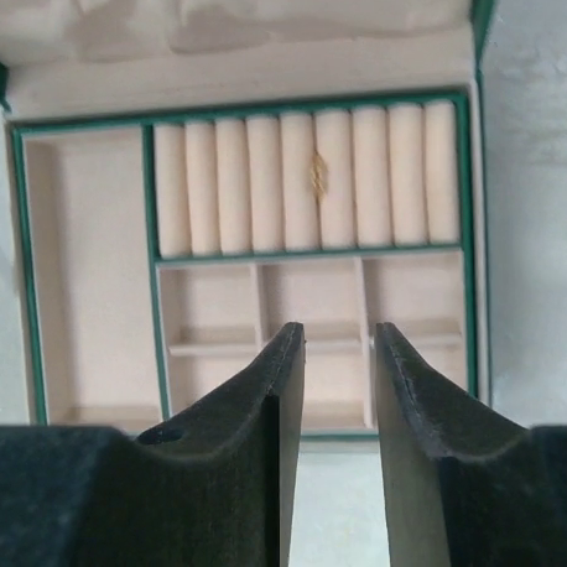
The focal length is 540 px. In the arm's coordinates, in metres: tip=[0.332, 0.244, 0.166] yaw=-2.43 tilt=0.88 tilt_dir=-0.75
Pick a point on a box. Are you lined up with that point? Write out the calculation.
Box: at (244, 128)
Spot straight below the gripper: (368, 306)
Offset right in the image: about -0.057 m
Offset up in the image: about 0.082 m
Image right, in the arm's axes = (cos(yaw), sin(yaw)) = (cos(-2.43), sin(-2.43)) = (-0.757, -0.653)
Image up, in the arm's axes = (-sin(yaw), cos(yaw)) = (0.653, -0.757)
Move = offset right * image right + offset up * image up = -0.057 * (-0.757, -0.653) + 0.082 * (0.653, -0.757) = (0.097, -0.025) m
Goal = tip + move = (0.332, 0.244) + (0.097, -0.025) = (0.429, 0.219) m
Length of the move = sqrt(0.097^2 + (-0.025)^2) = 0.100 m
Lined up (within 0.02 m)? 0.100 >= 0.02, so no
